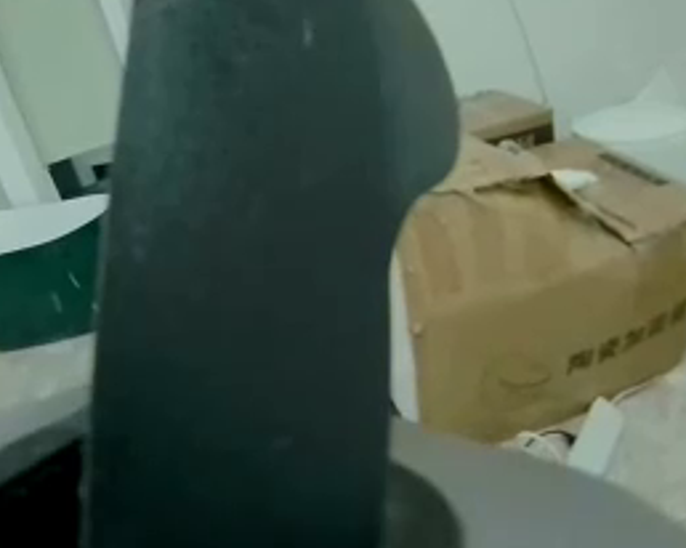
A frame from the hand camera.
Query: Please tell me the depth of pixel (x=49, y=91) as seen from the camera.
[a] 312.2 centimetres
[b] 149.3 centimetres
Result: b
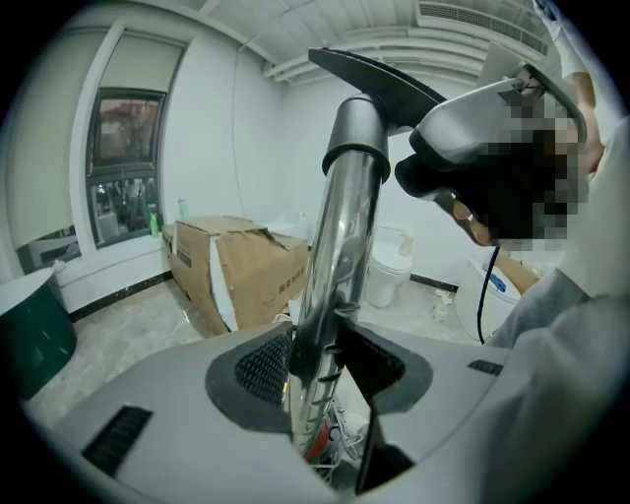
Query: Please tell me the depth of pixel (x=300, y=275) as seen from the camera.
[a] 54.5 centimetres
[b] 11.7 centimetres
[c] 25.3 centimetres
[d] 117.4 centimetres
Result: d
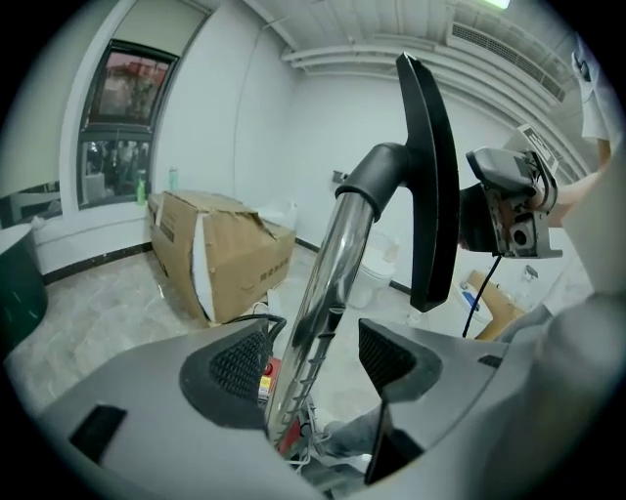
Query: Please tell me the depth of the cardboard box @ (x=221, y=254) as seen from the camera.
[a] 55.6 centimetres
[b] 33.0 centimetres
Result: a
